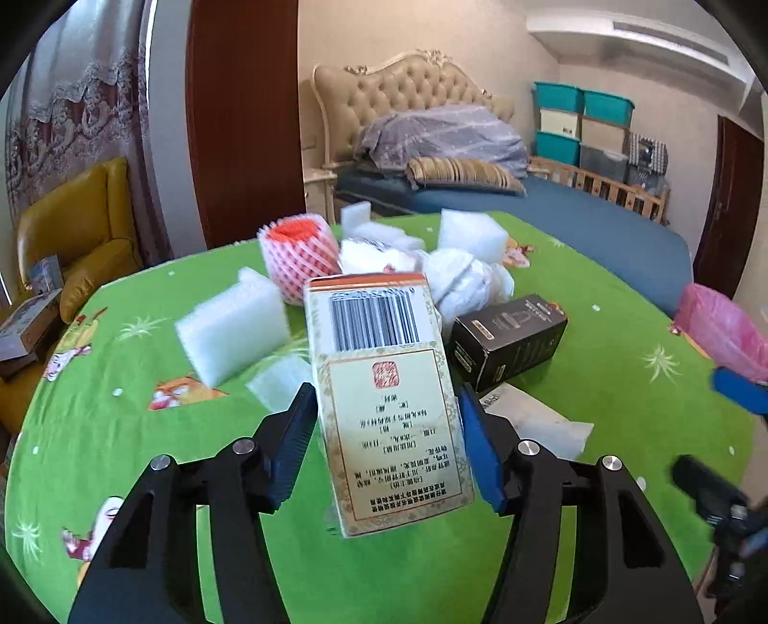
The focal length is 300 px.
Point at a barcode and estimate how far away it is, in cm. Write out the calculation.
Location: (374, 319)
Edge pixels: (331, 323), (414, 314)
Size in the image = sqrt((414 - 331)^2 + (323 - 314)^2) = 83 px
True size ≈ 3.2 cm
Distance = focal length * true size / size in the image = 300 * 3.2 / 83 = 11.6 cm
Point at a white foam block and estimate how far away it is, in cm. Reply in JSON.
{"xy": [238, 326], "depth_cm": 19.0}
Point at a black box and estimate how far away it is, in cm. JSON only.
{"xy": [494, 343], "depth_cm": 17.3}
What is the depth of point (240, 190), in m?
0.59
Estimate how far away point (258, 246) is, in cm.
40.1
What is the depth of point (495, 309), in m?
0.20
